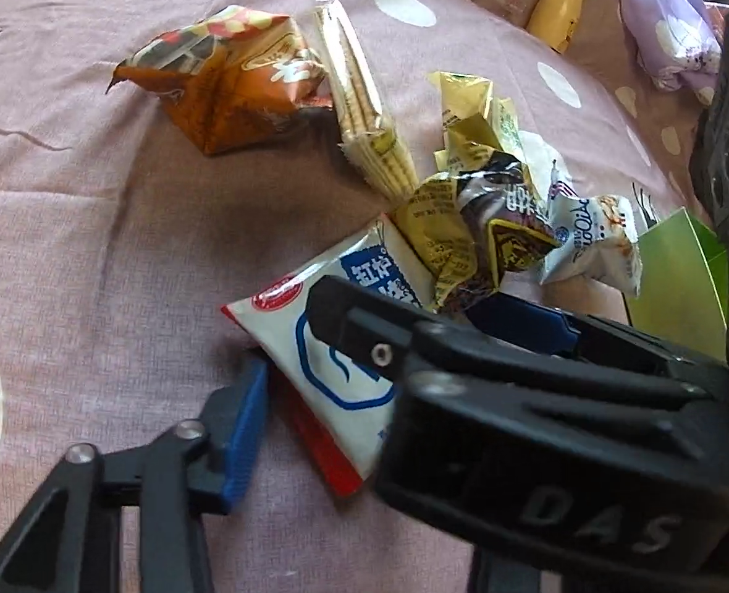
Judging by eye, the dotted bedsheet at x=35, y=206 is 0.10 m from the camera.
Of the white-and-blue packet at x=325, y=376 and point x=469, y=347, the shallower in depth is point x=469, y=347.
From the lens, point x=431, y=224 is about 0.14 m away.
In camera coordinates, point x=399, y=321 has a depth of 0.09 m.
The distance of the white-and-blue packet at x=325, y=376 from the dotted bedsheet at x=35, y=206 is about 0.12 m.
distance from point x=309, y=386 to point x=399, y=321 is roughly 0.04 m
Point x=355, y=71 sits 0.13 m from the camera.
The z-distance from the camera to point x=309, y=386 is 0.11 m.
